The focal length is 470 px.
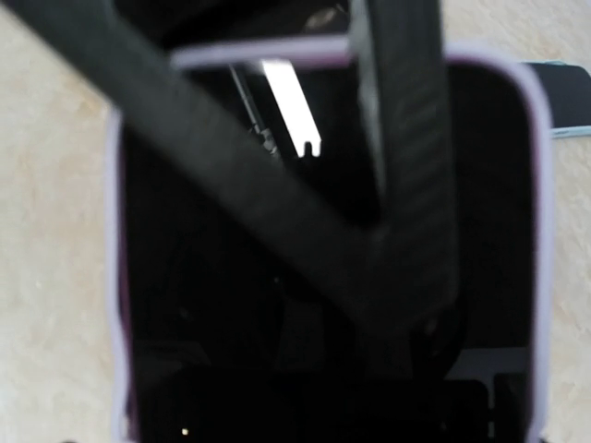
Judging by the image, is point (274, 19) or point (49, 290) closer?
point (274, 19)

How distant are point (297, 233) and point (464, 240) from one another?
2.6 cm

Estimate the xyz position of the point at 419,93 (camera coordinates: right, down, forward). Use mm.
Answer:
(17, -17, 61)

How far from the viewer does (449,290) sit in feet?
0.22

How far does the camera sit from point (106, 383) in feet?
0.64

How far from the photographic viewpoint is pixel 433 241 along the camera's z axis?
6.4cm

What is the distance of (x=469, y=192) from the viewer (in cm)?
7.0

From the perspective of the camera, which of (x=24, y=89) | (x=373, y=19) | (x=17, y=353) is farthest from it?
(x=24, y=89)

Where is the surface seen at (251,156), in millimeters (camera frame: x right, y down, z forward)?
(-5, -9, 63)

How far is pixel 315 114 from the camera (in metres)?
0.07

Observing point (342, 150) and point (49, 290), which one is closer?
point (342, 150)

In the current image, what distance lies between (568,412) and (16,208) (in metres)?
0.34

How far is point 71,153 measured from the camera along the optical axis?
0.771 ft

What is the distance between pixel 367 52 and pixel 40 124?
22.9 centimetres

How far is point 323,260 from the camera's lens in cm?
6.6

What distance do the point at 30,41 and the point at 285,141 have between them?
262 mm

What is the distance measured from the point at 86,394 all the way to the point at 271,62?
0.18 m

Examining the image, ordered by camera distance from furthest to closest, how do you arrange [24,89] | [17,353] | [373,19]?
[24,89], [17,353], [373,19]

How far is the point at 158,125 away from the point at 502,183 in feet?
0.17

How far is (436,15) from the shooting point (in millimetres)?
60

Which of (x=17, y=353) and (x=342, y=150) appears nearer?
(x=342, y=150)

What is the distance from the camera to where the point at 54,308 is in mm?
202

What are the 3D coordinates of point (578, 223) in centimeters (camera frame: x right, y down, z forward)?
(22.1, 0.1, 32.8)
